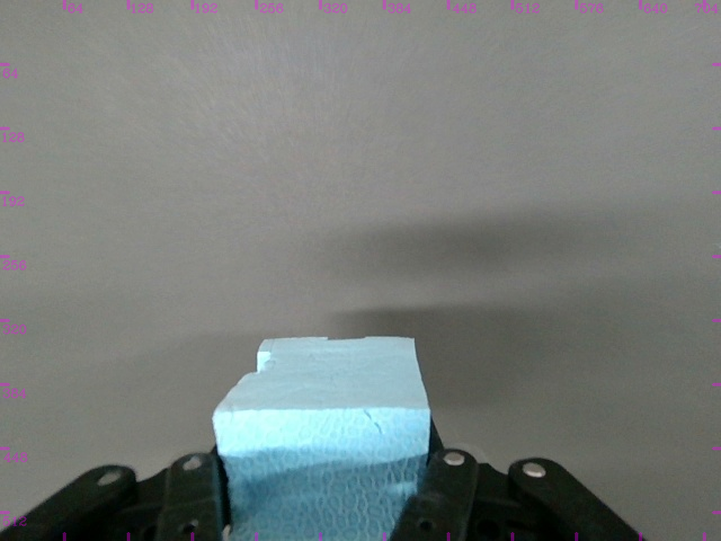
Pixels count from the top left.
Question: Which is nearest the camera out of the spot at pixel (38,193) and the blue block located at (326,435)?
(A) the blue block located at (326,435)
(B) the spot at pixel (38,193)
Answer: A

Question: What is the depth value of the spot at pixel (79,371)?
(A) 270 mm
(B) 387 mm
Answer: A

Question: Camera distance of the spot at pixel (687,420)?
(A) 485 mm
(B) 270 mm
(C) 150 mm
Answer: B

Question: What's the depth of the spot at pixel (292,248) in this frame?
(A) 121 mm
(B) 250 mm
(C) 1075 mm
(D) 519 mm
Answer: B

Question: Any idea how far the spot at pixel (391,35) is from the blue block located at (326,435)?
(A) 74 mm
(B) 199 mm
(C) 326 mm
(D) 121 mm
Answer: B

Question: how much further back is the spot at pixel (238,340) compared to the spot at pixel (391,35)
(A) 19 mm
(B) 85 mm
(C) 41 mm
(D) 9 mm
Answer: C

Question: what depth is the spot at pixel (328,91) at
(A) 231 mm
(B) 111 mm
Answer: A

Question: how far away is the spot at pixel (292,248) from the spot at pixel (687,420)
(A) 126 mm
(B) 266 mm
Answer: B

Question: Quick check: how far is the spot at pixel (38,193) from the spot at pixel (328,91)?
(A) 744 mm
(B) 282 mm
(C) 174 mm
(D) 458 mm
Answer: C

